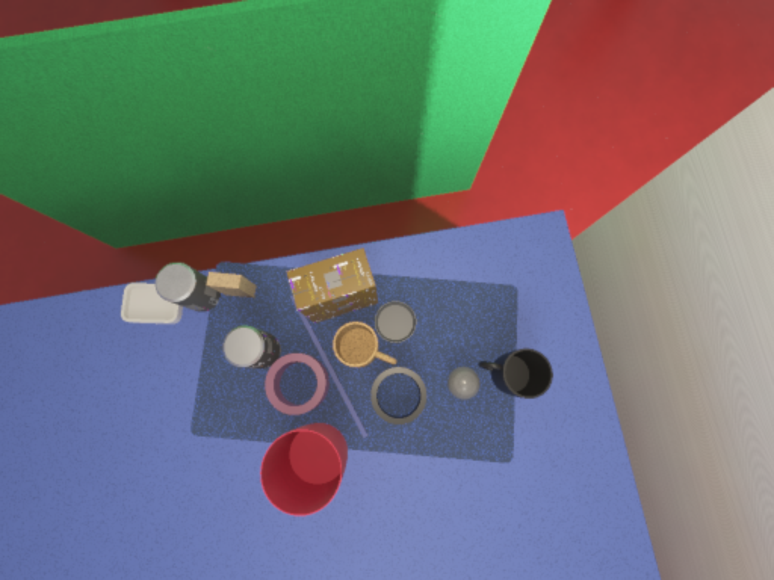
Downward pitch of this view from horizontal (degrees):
79
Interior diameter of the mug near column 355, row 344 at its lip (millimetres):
68
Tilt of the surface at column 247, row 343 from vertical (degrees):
90
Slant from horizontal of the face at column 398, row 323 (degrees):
0
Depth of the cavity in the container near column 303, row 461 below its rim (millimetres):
158
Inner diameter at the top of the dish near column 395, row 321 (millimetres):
74
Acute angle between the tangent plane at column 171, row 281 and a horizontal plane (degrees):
0
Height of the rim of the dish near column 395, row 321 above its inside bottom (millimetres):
10
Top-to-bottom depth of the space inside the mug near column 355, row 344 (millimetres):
70
